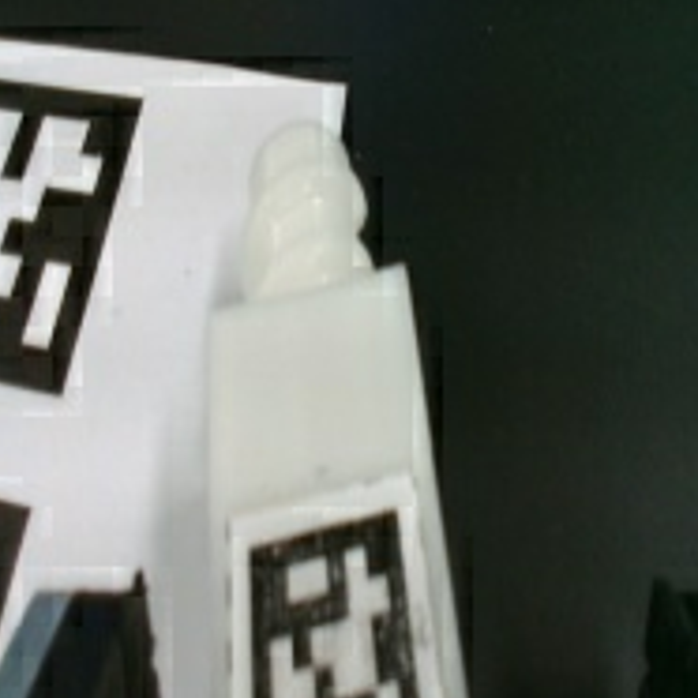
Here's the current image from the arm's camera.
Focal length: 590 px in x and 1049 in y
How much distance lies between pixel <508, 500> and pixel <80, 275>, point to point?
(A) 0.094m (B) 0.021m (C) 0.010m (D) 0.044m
(A) 0.094m
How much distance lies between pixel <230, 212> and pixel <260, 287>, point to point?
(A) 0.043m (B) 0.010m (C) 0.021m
(A) 0.043m
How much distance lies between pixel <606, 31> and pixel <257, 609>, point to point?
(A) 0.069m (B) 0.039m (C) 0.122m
(C) 0.122m
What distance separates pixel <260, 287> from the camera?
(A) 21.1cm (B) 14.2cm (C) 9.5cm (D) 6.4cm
(C) 9.5cm
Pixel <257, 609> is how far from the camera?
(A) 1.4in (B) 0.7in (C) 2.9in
(C) 2.9in
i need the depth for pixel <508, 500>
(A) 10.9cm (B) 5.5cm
(A) 10.9cm
